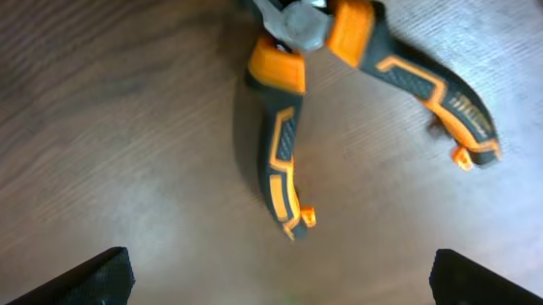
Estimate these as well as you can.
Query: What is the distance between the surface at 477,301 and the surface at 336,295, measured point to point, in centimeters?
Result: approximately 19.8 centimeters
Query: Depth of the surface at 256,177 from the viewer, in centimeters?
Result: approximately 16.2 centimeters
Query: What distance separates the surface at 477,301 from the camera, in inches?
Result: approximately 2.9 inches
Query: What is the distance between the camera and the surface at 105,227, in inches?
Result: approximately 7.1 inches
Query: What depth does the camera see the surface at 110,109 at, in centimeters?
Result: approximately 13.2 centimeters
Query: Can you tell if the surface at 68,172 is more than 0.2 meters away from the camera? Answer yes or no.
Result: no
